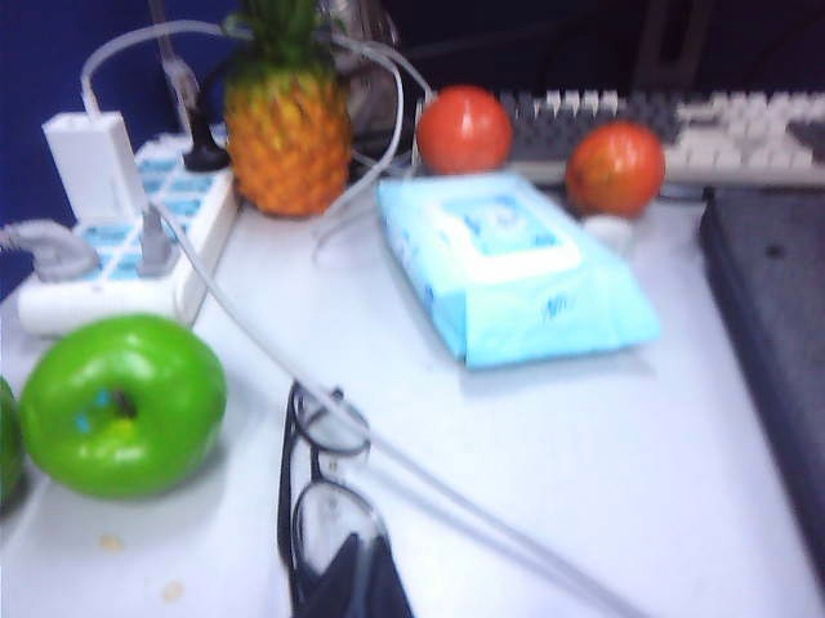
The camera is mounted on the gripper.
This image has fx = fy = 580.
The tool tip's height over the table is 5.7 inches.
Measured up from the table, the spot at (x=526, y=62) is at 2.9 inches.
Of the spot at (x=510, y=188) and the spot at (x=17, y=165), the spot at (x=510, y=188) is lower.
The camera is 9.1 inches above the table.
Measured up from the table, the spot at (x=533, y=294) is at 1.6 inches.
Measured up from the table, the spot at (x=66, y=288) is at 1.3 inches.
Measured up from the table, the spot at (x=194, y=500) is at 0.0 inches.
